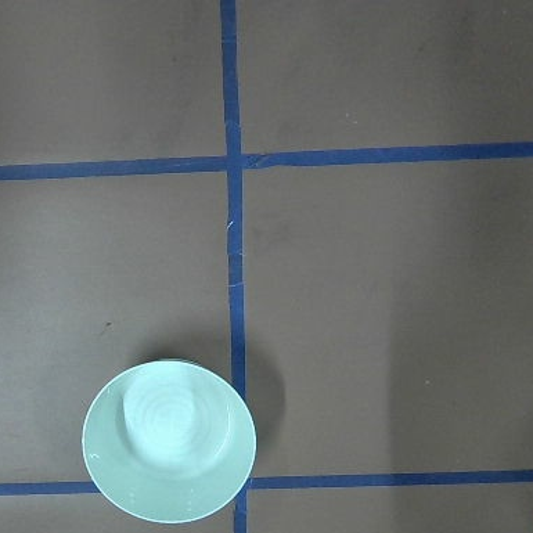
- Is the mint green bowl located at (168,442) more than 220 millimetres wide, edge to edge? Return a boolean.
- false
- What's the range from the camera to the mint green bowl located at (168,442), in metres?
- roughly 0.483 metres
